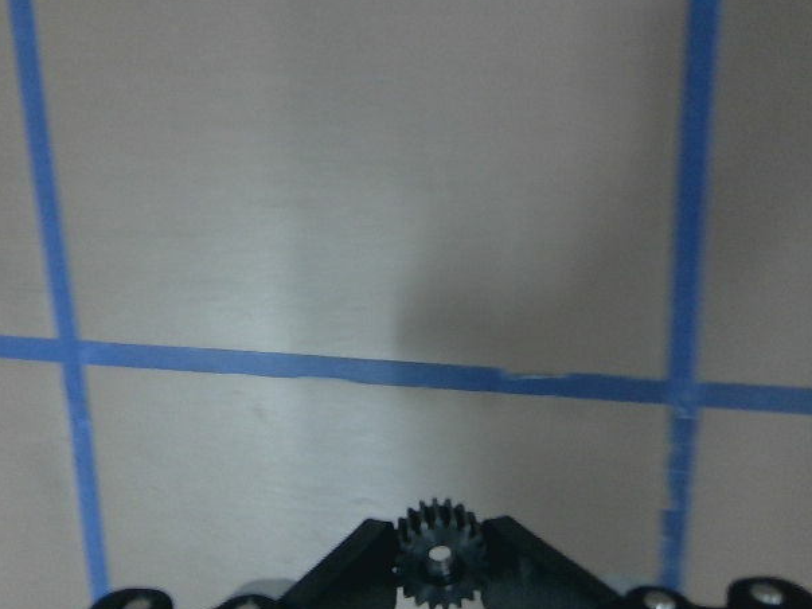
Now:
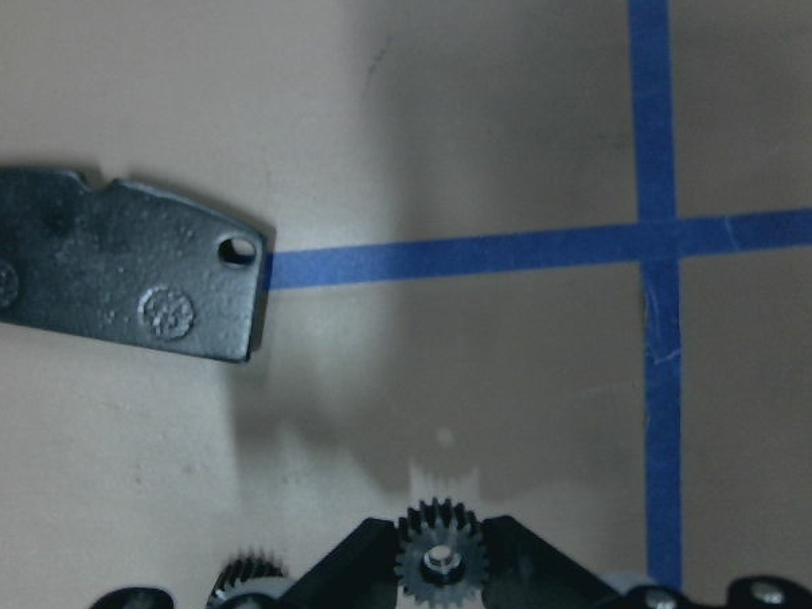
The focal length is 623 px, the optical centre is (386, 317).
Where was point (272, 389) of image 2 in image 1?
out of view
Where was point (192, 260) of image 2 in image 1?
out of view
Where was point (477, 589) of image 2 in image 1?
on the gripper
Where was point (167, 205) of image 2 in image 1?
out of view
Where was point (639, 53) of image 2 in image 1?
[54, 235]
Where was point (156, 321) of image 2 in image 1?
out of view
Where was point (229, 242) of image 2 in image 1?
out of view
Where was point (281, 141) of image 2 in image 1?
out of view
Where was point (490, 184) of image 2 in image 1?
out of view
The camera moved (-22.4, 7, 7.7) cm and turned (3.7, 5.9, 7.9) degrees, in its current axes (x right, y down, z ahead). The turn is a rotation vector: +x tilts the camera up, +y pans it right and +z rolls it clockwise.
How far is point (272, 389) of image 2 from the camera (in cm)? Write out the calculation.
Same point in image 1: out of view, so can't triangulate
Depth ≈ 17.3 cm
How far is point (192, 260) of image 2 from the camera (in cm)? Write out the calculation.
Same point in image 1: out of view, so can't triangulate
Depth ≈ 15.8 cm
